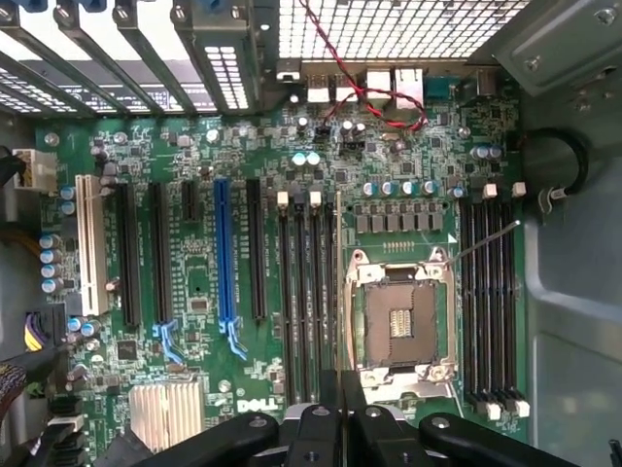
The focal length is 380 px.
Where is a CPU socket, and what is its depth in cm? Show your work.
Location: (398, 315)
Edges: (397, 264), (403, 394)
Apparent span = √((403 − 397)² + (394 − 264)²) = 130 px
Actual span ≈ 8.7 cm
Depth = focal length × actual span ÷ apparent span = 380 × 8.7 ÷ 130 = 25.4 cm
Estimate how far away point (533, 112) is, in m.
0.255
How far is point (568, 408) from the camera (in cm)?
23.8
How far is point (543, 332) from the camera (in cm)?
25.6
